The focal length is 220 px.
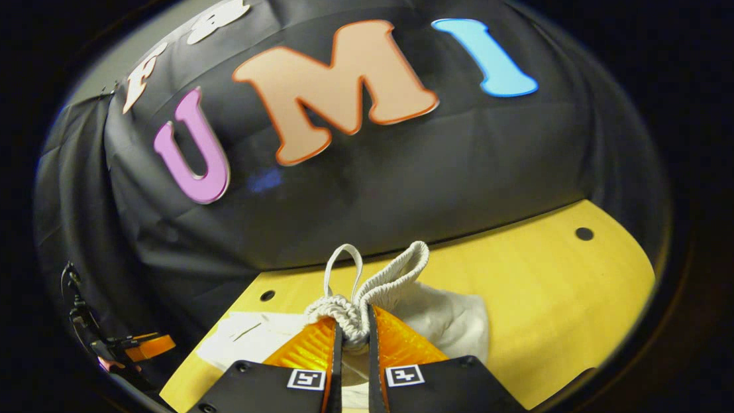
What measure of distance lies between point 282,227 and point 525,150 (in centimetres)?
53.6

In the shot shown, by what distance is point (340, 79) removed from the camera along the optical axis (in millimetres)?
278

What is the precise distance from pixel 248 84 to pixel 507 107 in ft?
1.520

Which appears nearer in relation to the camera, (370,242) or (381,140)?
(381,140)

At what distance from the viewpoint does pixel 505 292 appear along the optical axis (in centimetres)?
27.4

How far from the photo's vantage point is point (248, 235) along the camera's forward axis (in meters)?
0.444

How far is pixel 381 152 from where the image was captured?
0.339 meters

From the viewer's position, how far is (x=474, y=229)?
1.408 ft

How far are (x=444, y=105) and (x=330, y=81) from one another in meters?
0.186

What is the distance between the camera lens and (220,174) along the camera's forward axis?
364 mm

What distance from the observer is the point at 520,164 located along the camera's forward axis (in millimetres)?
329

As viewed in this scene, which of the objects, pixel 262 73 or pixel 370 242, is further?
pixel 370 242

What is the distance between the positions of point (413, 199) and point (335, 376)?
356 millimetres

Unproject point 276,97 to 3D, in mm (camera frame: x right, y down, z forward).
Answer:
(-146, -211, 289)

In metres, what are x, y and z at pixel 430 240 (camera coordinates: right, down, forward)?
(0.142, 0.082, 0.446)

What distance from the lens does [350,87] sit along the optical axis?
11.22 inches

